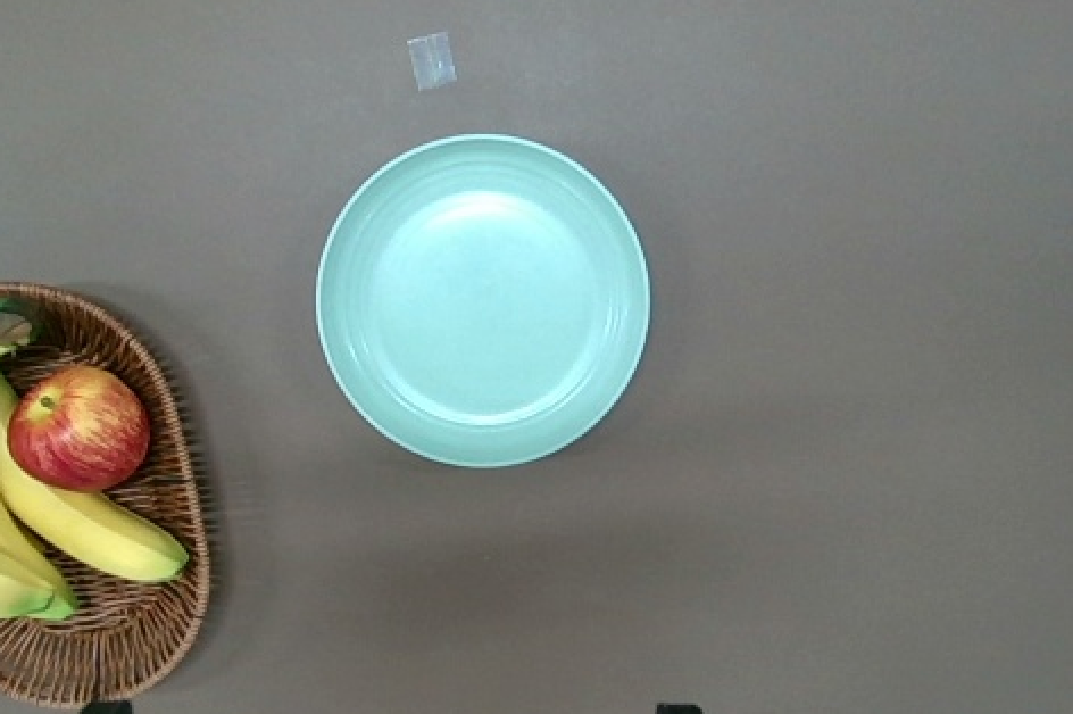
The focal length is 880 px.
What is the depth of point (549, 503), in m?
0.566
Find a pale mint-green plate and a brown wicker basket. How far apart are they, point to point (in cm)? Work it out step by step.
Pale mint-green plate: at (483, 299), depth ≈ 54.1 cm
Brown wicker basket: at (164, 619), depth ≈ 57.6 cm
Difference in the image plane ≈ 29.2 cm
Depth difference = 57.6 - 54.1 = 3.5 cm
Total distance = √(difference in the image plane² + depth difference²) = √(29.2² + 3.5²) = 29.4 cm
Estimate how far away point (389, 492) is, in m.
0.572
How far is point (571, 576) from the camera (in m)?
0.573
